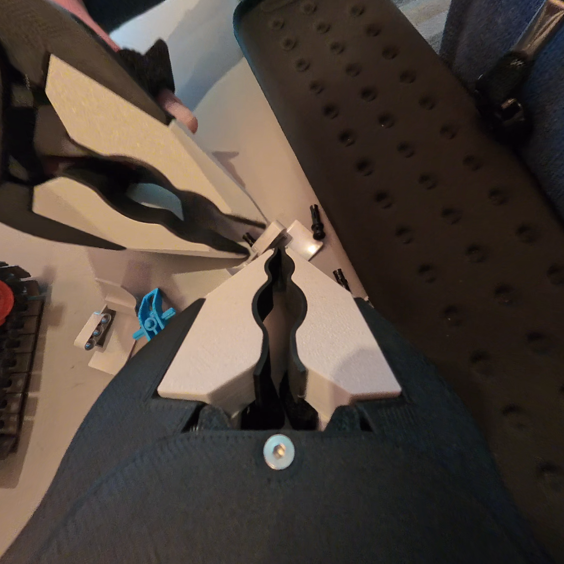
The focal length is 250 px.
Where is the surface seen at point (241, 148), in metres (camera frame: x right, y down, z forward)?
(-0.029, -0.094, 0.176)

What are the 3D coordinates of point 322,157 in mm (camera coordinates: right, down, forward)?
(23, -73, 145)

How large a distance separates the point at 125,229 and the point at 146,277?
5.0cm

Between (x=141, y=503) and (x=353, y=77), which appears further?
(x=353, y=77)

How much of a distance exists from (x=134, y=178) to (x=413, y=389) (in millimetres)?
173

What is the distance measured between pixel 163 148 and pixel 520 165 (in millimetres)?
168

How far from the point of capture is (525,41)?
0.096 meters

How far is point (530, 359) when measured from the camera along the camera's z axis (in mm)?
105

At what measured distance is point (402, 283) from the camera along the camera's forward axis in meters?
0.122

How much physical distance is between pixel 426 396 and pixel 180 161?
0.405ft

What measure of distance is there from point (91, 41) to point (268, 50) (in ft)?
0.405

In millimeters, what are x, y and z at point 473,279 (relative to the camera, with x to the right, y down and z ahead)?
(87, -1, 116)

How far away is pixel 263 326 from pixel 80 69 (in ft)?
0.368

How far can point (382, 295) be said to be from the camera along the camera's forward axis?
0.423 ft

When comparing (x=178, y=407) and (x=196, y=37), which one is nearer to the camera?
(x=178, y=407)

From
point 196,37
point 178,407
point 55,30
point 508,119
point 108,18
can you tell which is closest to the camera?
point 178,407

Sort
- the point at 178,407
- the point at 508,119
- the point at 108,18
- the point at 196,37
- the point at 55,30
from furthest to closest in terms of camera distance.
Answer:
the point at 196,37 > the point at 108,18 > the point at 508,119 > the point at 55,30 > the point at 178,407

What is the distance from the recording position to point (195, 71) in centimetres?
19.9

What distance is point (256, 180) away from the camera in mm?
169

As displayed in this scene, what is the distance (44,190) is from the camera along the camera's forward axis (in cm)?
11.1

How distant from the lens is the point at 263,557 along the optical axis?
0.039 m

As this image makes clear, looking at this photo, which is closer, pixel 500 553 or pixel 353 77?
pixel 500 553

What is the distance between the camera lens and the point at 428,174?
12.9 cm
